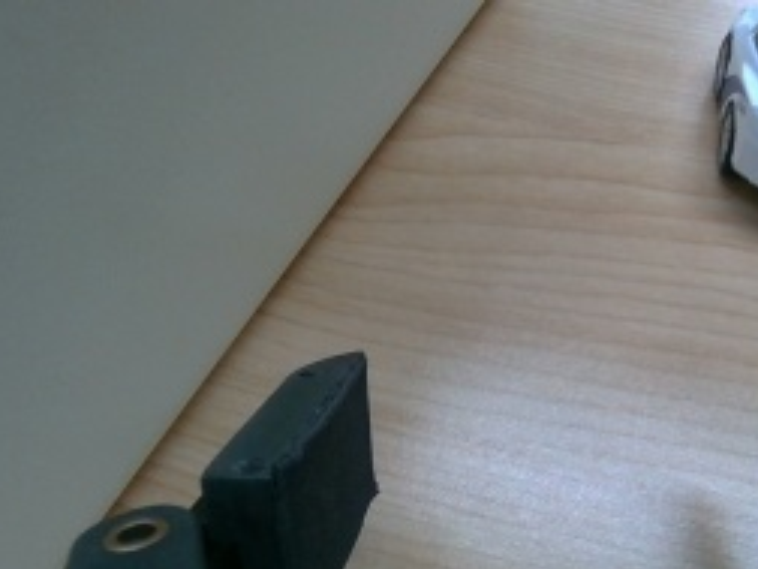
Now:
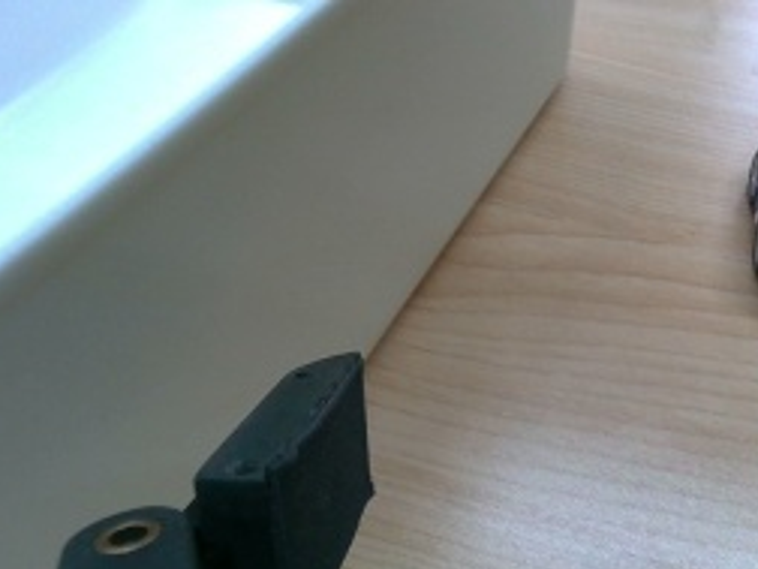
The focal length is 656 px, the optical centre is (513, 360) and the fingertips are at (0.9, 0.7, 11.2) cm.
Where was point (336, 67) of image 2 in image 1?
out of view
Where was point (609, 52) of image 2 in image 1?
out of view
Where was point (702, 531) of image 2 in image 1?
[652, 452]
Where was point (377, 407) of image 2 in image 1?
[298, 327]
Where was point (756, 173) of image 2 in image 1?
[723, 63]
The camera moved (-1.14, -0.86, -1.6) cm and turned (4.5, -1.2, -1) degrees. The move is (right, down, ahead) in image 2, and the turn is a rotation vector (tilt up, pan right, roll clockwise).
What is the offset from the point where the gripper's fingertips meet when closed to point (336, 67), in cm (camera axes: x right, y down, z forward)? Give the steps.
Match in image 1: out of view, so can't triangulate
Estimated depth ≈ 10.9 cm
Right of the camera = (x - centre x) × depth / focal length = (336 - 513) × 10.9 / 656 = -2.9 cm
Down from the camera = (y - centre y) × depth / focal length = (67 - 360) × 10.9 / 656 = -4.9 cm
Offset = (right, down, depth) - fingertips = (-2.9, -4.9, 10.9) - (0.9, 0.7, 11.2) = (-3.8, -5.6, -0.3) cm
Would the fingertips close on that exact spot? no
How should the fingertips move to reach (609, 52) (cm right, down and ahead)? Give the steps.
Match in image 1: out of view, so can't triangulate
Estimated depth ≈ 24.4 cm
Right of the camera = (x - centre x) × depth / focal length = (609 - 513) × 24.4 / 656 = 3.6 cm
Down from the camera = (y - centre y) × depth / focal length = (52 - 360) × 24.4 / 656 = -11.5 cm
Offset = (right, down, depth) - fingertips = (3.6, -11.5, 24.4) - (0.9, 0.7, 11.2) = (2.7, -12.2, 13.2) cm
Would the fingertips close on that exact spot? no
